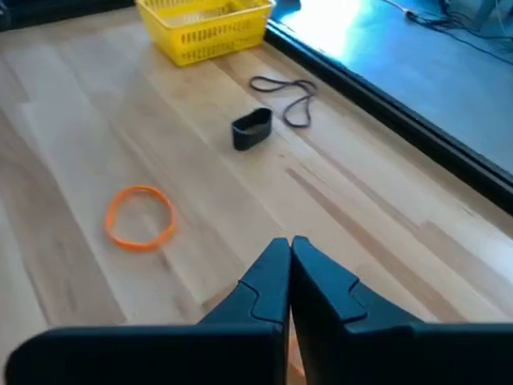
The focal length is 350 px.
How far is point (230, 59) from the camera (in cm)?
45.4
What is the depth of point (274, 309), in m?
0.062
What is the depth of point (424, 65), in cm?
223.6
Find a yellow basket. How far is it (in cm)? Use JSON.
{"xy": [200, 30], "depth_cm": 40.6}
